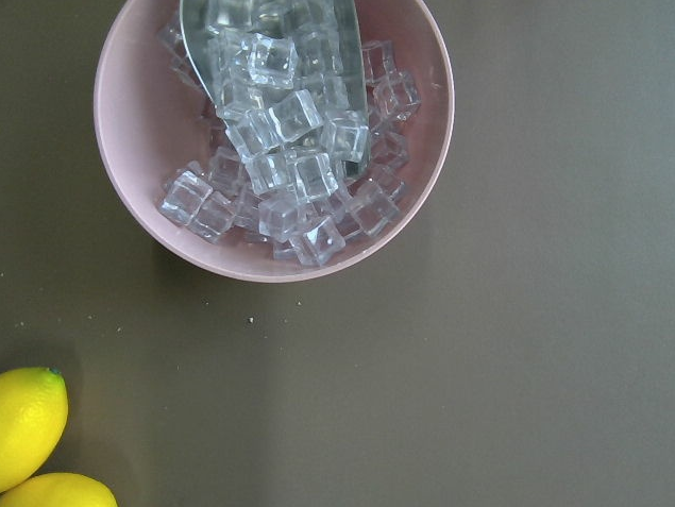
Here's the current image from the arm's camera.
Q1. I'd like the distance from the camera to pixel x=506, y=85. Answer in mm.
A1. 367

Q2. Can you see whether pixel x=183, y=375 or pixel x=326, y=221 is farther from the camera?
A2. pixel x=183, y=375

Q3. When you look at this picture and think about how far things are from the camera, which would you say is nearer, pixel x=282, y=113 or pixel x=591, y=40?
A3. pixel x=282, y=113

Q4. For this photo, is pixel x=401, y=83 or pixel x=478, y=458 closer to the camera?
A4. pixel x=401, y=83

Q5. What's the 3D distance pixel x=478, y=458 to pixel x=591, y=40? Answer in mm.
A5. 323

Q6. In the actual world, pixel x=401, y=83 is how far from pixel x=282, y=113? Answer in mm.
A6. 86

